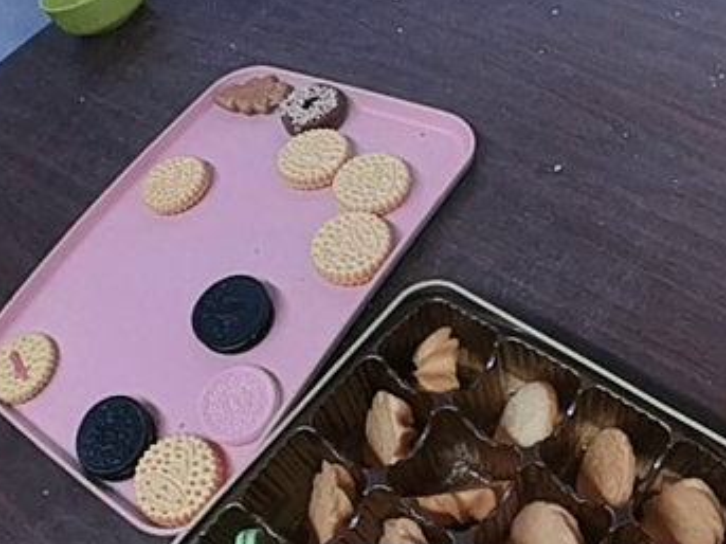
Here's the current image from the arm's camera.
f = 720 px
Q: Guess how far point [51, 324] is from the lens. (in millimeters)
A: 433
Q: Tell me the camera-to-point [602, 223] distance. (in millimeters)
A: 391
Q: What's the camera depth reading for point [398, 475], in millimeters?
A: 282
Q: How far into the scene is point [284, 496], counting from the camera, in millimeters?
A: 293
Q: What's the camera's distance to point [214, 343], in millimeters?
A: 382
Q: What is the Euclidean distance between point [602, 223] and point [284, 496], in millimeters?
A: 231
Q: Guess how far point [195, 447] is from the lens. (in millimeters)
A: 345
